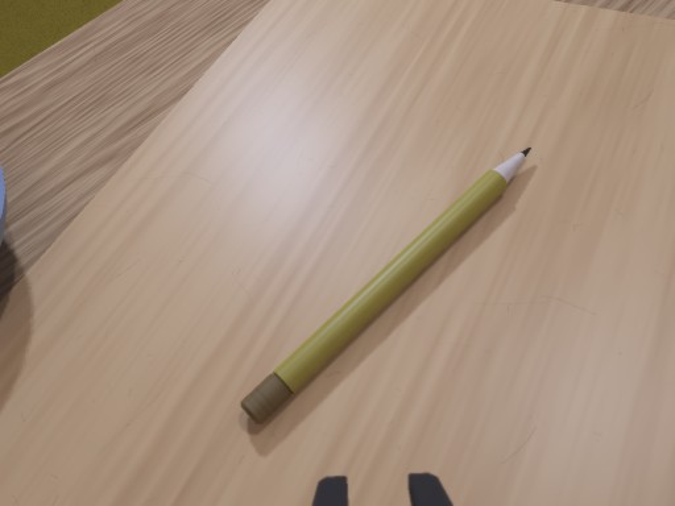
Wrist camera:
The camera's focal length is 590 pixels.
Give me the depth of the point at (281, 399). Approximately 188 mm.
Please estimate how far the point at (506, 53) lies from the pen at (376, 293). 146 mm
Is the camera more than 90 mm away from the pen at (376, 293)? Yes.
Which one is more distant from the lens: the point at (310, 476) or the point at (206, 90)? Farther: the point at (206, 90)
